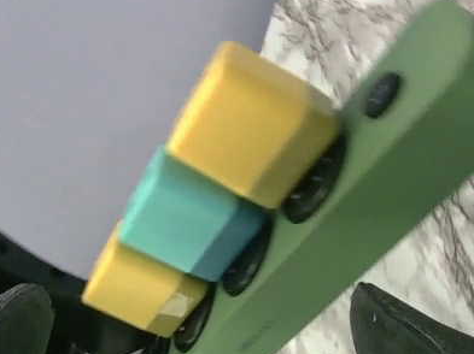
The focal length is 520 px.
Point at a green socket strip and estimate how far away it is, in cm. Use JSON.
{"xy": [463, 84], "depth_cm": 12.9}
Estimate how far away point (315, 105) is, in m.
0.17
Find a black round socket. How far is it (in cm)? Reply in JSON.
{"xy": [310, 193], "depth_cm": 17.4}
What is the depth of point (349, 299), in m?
0.40
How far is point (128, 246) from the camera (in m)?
0.21
